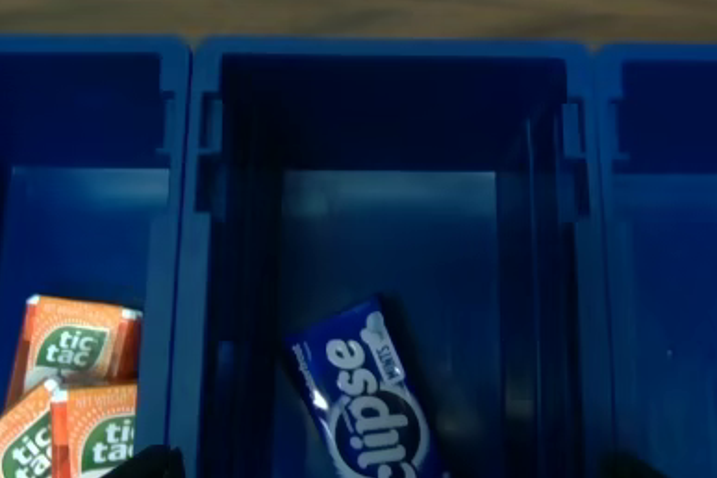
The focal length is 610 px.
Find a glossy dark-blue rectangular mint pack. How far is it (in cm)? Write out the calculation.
Location: (345, 358)
Edges: (329, 450), (421, 411)
Span in pixels = sqrt((421 - 329)^2 + (450 - 411)^2) = 100 px
Physical span: about 3.1 cm
Distance = focal length * physical span / span in pixels = 610 * 3.1 / 100 = 18.9 cm
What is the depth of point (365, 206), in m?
0.222
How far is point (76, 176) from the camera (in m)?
0.220
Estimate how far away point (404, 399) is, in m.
0.190
